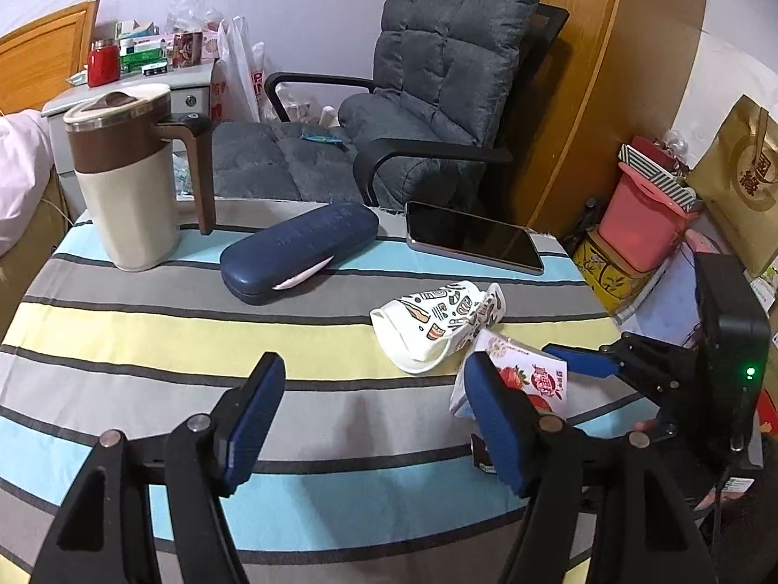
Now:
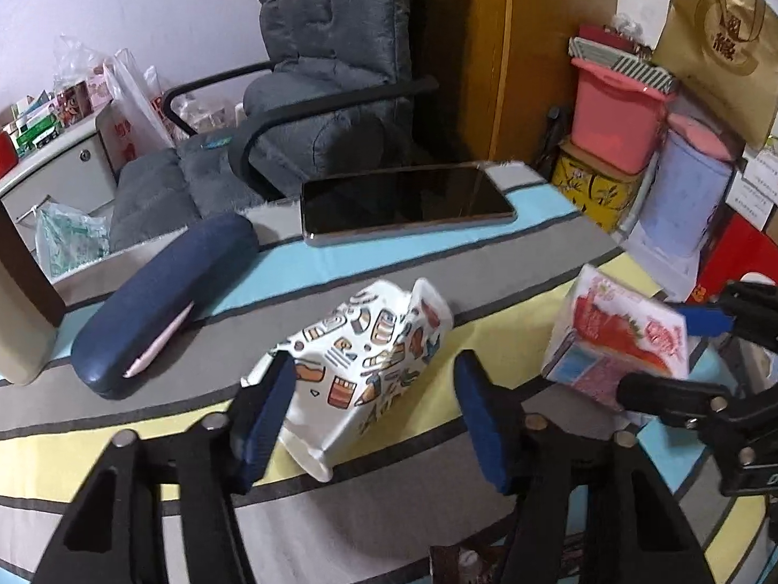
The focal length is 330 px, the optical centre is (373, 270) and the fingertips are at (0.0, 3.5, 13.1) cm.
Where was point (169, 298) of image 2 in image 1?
[321, 248]
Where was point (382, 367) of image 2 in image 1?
[461, 325]
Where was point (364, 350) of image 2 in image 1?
[452, 314]
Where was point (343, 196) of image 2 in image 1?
[435, 222]
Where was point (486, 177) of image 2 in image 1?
[529, 240]
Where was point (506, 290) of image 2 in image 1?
[528, 313]
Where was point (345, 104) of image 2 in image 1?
[449, 156]
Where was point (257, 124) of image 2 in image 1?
[385, 150]
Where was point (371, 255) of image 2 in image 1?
[449, 265]
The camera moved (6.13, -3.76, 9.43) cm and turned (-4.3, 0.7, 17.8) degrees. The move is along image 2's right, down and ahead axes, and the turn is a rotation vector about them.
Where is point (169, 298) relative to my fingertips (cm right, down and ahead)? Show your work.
Match in image 1: (321, 248)
Lens distortion: too large to triangulate
Depth: about 15.6 cm
Right of the camera: about -11.2 cm
Down from the camera: about 1.5 cm
Offset = (right, down, depth) - fingertips = (-11.2, 1.5, 15.6) - (0.0, 3.5, 13.1) = (-11.2, -2.0, 2.5) cm
Would the fingertips close on that exact spot? no
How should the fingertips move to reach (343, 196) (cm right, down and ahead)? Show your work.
Match in image 1: (435, 222)
Lens distortion: small
Corrected for the turn = (435, 222) rotated by (4.3, -0.7, -17.8) degrees = (410, 181)
Disparity in x = 410 - 343 = 67 px
Pixels from centre = 410 - 373 = 37 px
Depth = (focal length * move right - pixels from centre * move ahead) / disparity = (330 * 6.13 - 37 * 9.43) / 67 = (2022.9 - 348.91) / 67 = 1673.99 / 67 = 25.0 cm
Right of the camera = (x - centre x) * depth / focal length = (343 - 373) * 25.0 / 330 = -2.3 cm
Down from the camera = (y - centre y) * depth / focal length = (196 - 270) * 25.0 / 330 = -5.6 cm
Offset = (right, down, depth) - fingertips = (-2.3, -5.6, 25.0) - (0.0, 3.5, 13.1) = (-2.3, -9.1, 11.9) cm
Would the fingertips close on that exact spot? no
